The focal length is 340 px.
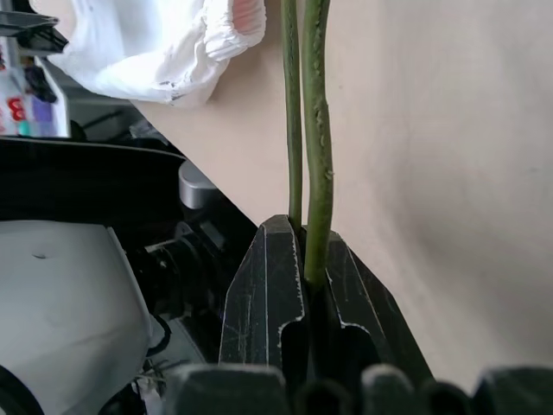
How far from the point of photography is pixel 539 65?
0.102 m

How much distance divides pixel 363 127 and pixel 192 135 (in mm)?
139

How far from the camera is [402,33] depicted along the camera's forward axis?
128 millimetres

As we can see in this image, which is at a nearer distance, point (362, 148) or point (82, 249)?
point (362, 148)

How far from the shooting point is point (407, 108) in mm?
133

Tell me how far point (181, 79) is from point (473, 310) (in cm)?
17.2

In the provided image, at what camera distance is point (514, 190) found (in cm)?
11.1

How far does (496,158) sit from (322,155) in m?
0.085

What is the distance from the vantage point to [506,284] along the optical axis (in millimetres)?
117

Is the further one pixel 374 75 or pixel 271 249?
pixel 374 75

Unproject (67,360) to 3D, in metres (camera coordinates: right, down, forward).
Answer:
(-0.143, 0.106, 0.235)

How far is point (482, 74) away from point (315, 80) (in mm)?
84

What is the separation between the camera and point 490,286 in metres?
0.121

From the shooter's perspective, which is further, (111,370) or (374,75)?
(111,370)

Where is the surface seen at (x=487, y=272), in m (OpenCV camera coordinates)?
(0.076, 0.024, 0.121)

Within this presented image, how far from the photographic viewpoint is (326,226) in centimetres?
6.5

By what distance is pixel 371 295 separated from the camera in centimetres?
6.5
